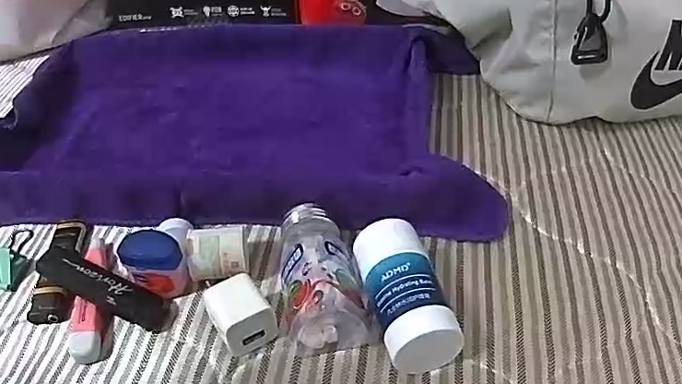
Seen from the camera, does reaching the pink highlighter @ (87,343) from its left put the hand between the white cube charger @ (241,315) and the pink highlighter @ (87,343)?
no
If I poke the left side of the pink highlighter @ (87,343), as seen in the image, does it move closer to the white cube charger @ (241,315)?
yes
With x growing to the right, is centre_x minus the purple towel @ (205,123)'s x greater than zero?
yes
